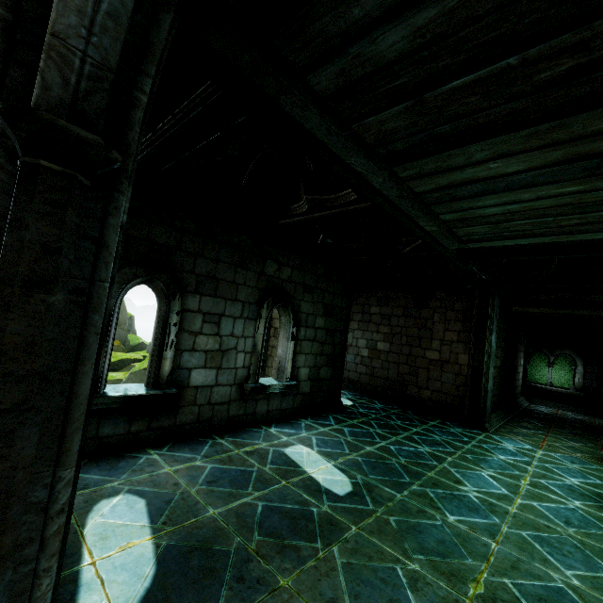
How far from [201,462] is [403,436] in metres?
4.94

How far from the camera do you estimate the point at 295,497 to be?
419 centimetres

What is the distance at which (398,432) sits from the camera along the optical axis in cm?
768

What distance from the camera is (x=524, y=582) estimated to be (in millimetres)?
3186

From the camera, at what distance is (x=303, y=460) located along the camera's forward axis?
213 inches

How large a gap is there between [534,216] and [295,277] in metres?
4.89

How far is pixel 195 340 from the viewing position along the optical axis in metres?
5.77

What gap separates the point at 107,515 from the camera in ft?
11.0

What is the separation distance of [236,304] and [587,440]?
11.6 metres

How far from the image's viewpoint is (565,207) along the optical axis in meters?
3.97

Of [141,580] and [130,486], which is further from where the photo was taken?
[130,486]

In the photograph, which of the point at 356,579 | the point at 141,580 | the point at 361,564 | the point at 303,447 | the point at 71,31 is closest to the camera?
the point at 71,31

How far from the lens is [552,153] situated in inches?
116

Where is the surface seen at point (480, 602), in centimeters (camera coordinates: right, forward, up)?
(170, 286, -286)

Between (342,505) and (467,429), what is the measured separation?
6.51 metres

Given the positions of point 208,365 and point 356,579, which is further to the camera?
point 208,365

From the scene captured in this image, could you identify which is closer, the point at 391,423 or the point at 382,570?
the point at 382,570

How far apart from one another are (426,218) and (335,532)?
4.77m

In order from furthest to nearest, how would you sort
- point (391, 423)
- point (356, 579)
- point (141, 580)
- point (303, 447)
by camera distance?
1. point (391, 423)
2. point (303, 447)
3. point (356, 579)
4. point (141, 580)

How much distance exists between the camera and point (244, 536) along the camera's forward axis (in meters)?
3.32

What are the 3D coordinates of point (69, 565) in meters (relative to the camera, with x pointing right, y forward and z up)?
(-2.06, 2.68, -2.35)

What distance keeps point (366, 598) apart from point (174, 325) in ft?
15.0

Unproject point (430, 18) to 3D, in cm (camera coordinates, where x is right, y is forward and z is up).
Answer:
(80, 188, 176)
